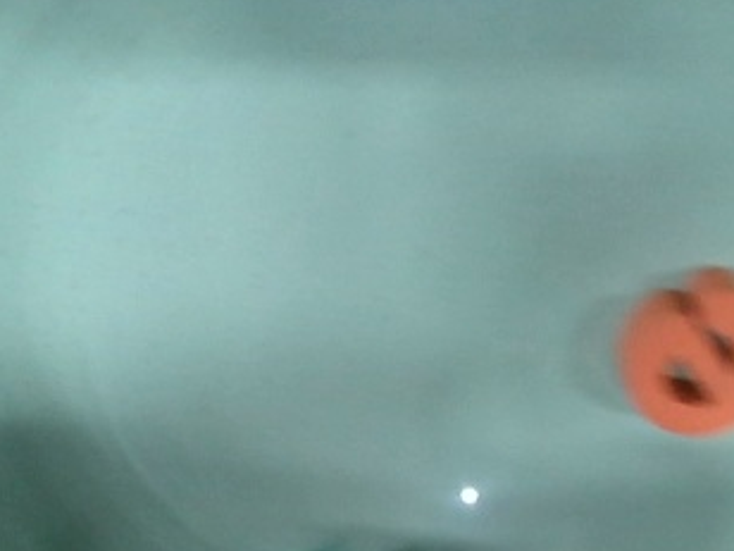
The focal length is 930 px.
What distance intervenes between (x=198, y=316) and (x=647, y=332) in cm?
7.0

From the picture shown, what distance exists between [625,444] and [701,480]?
0.016 meters

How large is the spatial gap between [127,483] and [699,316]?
102 mm

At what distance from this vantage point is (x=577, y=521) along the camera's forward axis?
0.161 metres

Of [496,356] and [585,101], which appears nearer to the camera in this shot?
[585,101]

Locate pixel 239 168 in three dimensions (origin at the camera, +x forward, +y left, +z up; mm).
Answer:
(137, 18, 15)

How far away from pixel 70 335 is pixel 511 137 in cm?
7.7

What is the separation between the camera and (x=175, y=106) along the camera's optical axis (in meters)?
0.134

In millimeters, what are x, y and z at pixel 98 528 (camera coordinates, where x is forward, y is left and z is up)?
(170, 48, -46)

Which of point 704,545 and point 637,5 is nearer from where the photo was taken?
point 637,5

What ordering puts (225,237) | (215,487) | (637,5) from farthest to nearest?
1. (215,487)
2. (225,237)
3. (637,5)

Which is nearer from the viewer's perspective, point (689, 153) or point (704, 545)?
point (689, 153)

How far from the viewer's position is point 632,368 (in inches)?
5.43

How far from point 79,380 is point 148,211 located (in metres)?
0.035

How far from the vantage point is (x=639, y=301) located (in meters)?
0.139

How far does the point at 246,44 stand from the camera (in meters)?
0.128

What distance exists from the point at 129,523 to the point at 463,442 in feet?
0.207

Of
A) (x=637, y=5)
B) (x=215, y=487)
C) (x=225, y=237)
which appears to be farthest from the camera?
(x=215, y=487)

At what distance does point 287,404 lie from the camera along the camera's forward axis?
0.157 meters

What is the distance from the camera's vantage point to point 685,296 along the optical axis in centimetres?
13.6

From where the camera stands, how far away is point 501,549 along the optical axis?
16.6 cm

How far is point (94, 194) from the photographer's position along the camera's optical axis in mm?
142

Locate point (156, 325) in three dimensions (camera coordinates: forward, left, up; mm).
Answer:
(152, 33, -8)
